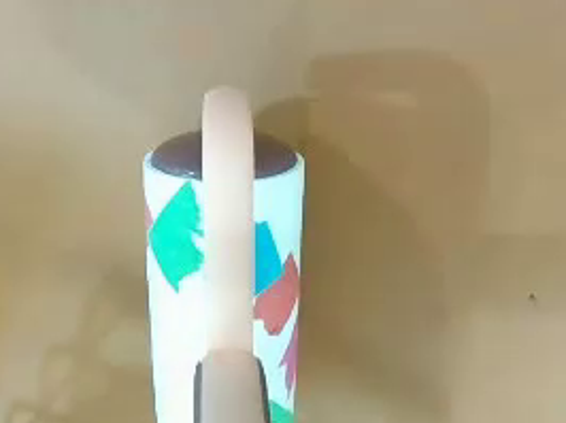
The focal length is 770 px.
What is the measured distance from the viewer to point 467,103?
222 millimetres

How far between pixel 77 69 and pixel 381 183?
11.7 cm

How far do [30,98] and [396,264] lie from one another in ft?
0.49

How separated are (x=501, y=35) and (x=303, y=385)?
0.14m

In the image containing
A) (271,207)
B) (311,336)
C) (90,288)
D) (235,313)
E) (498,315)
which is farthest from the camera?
(90,288)

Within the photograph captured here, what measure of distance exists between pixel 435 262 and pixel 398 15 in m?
0.08

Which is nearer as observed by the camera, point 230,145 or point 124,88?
point 230,145

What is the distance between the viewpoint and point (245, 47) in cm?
24.2

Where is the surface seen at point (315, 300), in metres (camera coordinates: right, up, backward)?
(0.011, -0.031, -0.266)

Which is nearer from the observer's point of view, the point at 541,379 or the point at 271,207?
the point at 271,207

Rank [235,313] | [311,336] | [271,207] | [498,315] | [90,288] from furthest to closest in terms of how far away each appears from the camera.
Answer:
[90,288]
[311,336]
[498,315]
[271,207]
[235,313]

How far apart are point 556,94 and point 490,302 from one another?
71 mm

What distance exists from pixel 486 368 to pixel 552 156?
3.04 inches

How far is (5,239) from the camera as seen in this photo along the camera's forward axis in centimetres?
31.2

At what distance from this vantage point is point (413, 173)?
23.6cm

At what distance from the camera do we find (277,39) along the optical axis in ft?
0.78

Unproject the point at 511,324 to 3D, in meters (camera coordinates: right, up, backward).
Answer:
(0.074, -0.036, -0.240)

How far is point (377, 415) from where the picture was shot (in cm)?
27.3

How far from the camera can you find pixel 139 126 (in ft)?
0.88

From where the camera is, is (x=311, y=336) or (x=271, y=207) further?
(x=311, y=336)

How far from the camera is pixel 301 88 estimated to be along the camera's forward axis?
9.47 inches

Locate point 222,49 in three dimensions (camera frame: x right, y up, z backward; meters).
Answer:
(-0.019, 0.052, -0.245)

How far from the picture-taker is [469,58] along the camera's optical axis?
0.22 metres
